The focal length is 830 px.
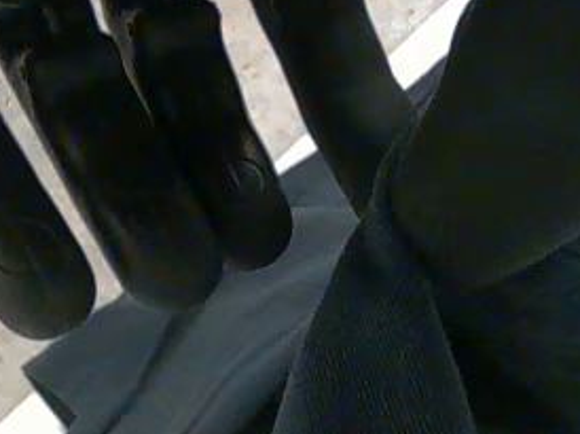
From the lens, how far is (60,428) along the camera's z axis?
1.758ft

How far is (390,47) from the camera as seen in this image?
0.881 meters

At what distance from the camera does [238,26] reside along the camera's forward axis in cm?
78.6

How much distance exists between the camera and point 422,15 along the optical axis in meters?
0.905
